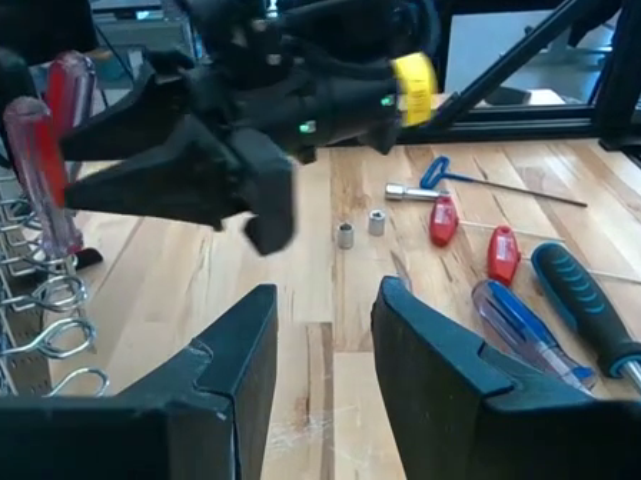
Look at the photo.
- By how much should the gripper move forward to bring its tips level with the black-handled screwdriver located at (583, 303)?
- 20.3 centimeters.
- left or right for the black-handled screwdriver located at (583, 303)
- Right.
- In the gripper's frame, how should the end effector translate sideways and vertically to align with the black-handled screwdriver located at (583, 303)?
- 20.8 centimeters right and 11.3 centimeters down.
